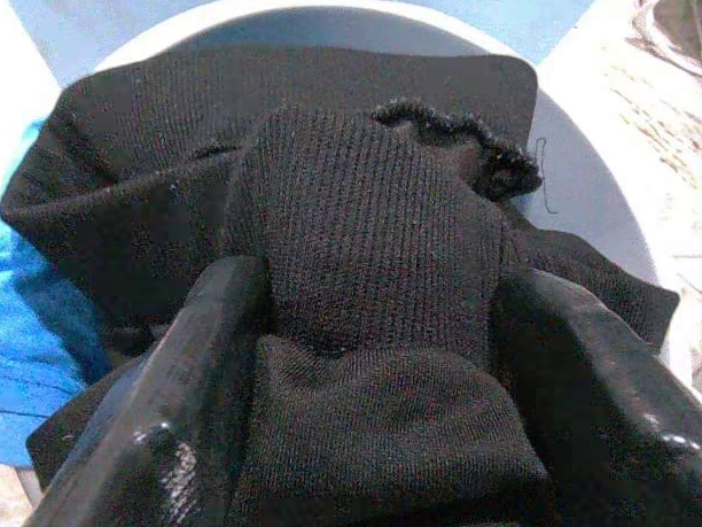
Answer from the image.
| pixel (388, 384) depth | 8 cm |
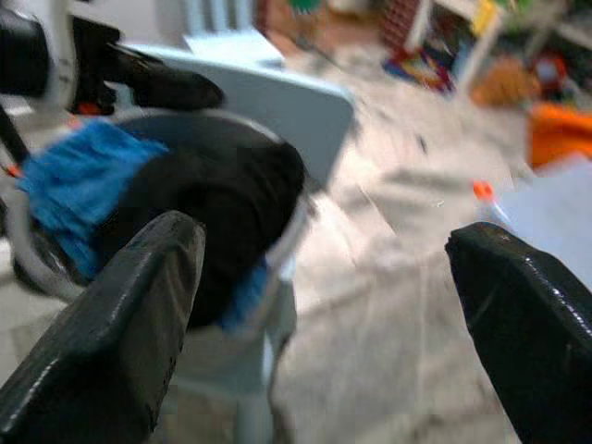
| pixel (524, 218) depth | 22 cm |
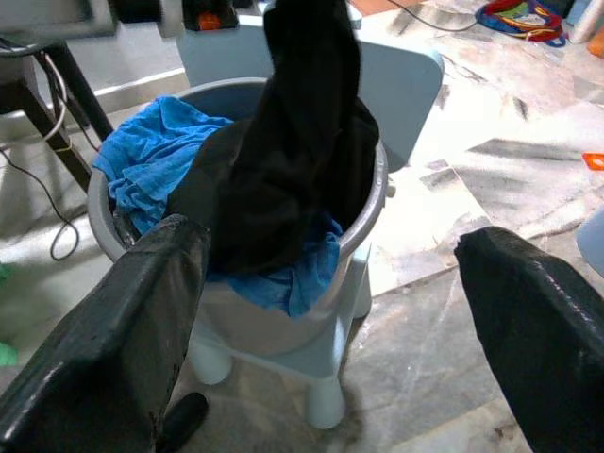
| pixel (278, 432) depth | 78 cm |
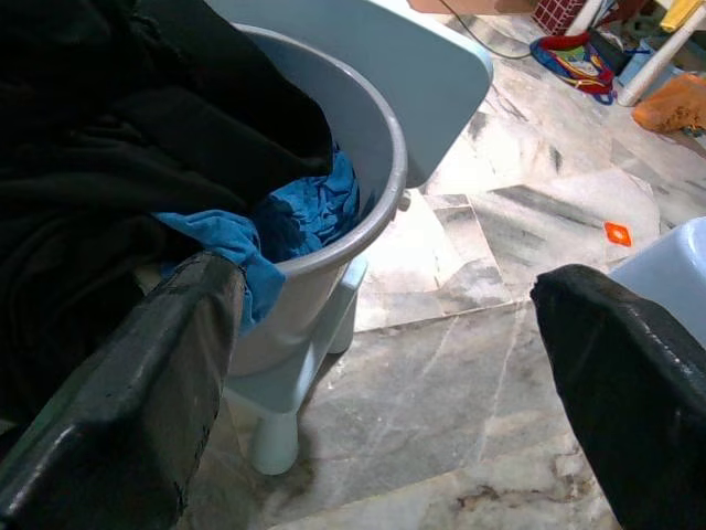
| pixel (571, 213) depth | 122 cm |
